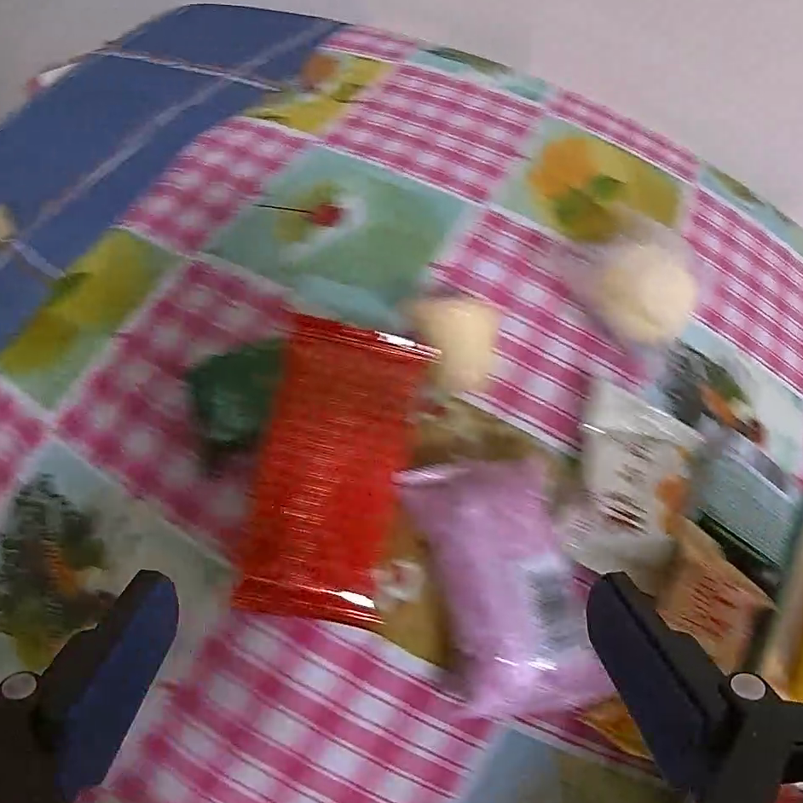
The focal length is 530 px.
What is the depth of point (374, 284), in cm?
26.7
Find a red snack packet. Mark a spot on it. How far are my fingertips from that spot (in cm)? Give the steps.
Where the fingertips would meet: at (378, 568), depth: about 13.1 cm
Red snack packet: at (336, 447), depth: about 20.1 cm
Ahead = object depth - fingertip depth = 20.1 - 13.1 = 7.0 cm
Right of the fingertips: about -1.6 cm
Down from the fingertips: about -2.9 cm
Total distance = sqrt(ahead^2 + right^2 + down^2) = sqrt(7.0^2 + (-1.6)^2 + (-2.9)^2) = 7.7 cm
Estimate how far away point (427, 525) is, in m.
0.20
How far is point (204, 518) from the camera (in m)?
0.22
